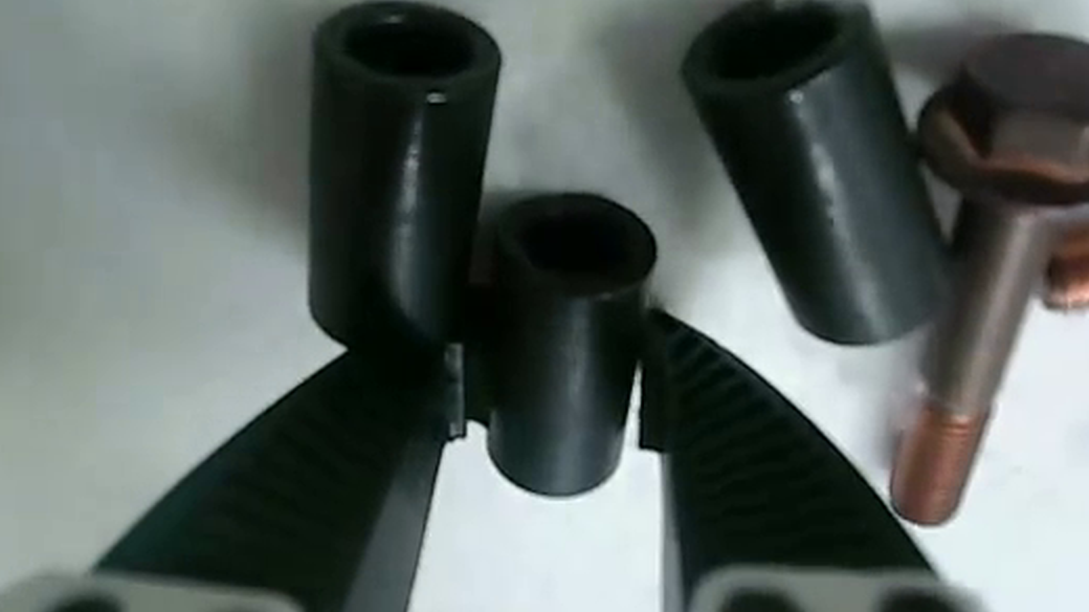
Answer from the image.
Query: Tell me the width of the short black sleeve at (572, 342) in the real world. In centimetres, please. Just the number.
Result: 1.8
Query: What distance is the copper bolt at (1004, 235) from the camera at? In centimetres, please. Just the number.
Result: 10.0
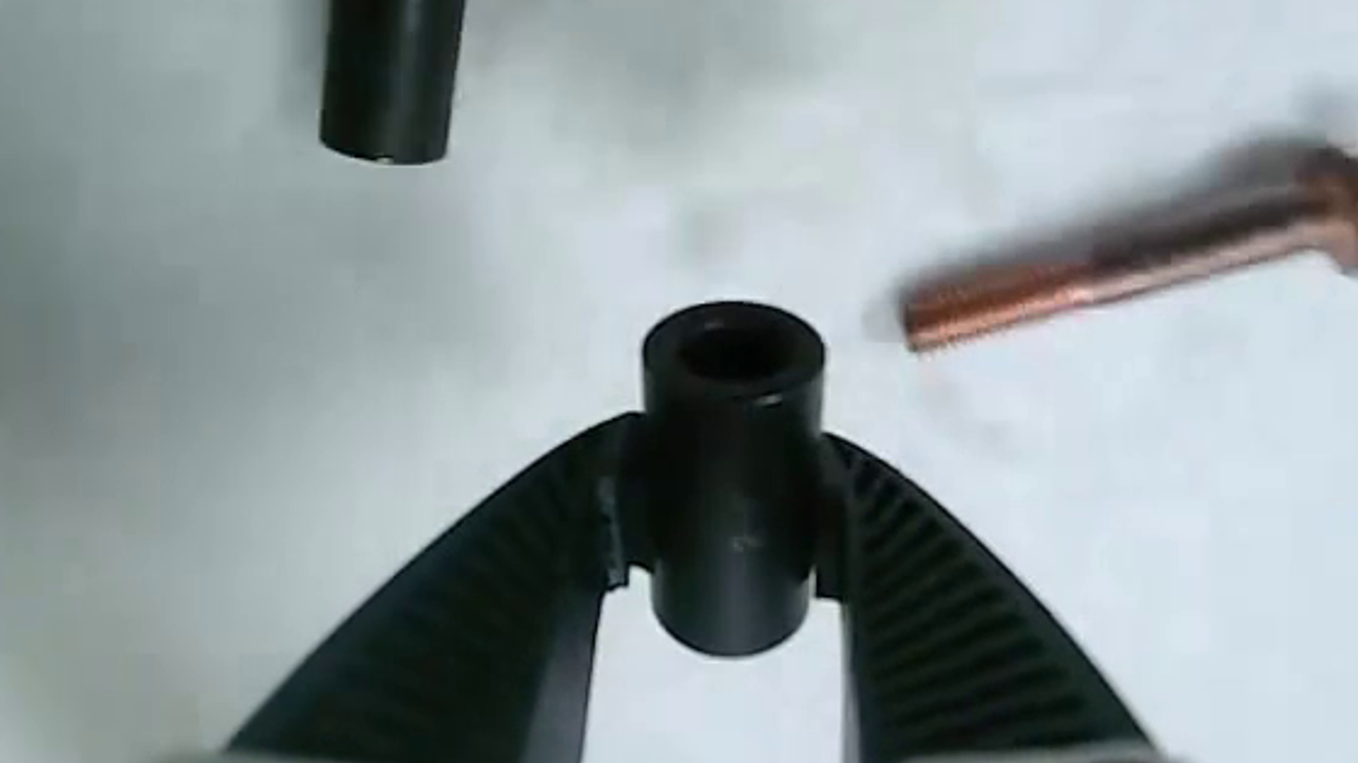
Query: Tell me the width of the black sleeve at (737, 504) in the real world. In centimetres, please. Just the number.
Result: 2.1
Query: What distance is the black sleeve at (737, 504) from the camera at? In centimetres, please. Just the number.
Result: 11.6
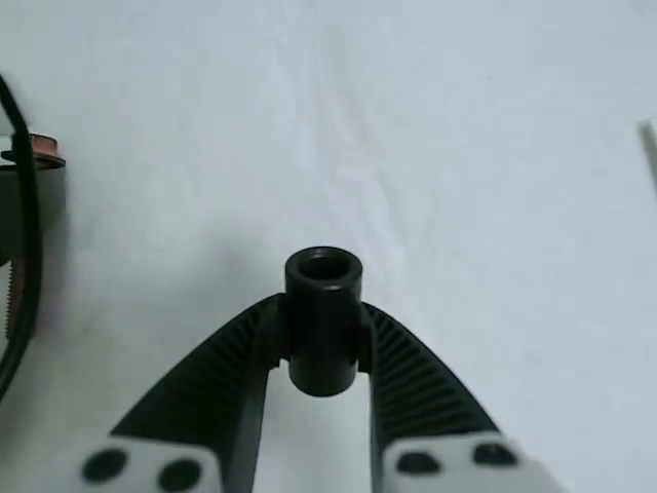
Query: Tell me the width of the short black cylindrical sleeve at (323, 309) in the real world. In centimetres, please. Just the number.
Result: 2.2
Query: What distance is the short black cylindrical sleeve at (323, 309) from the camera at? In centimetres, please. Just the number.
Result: 11.4
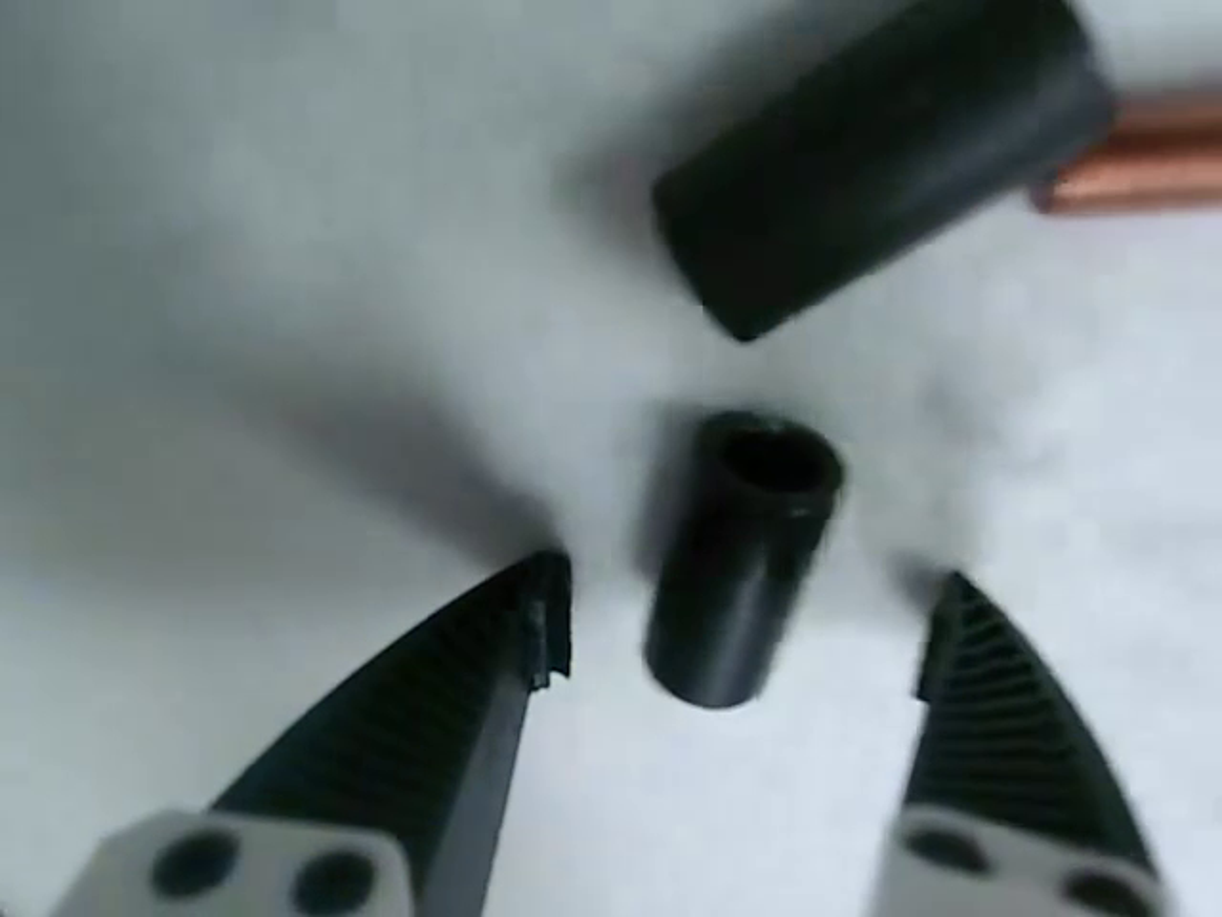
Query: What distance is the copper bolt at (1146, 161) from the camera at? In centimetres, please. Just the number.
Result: 7.1
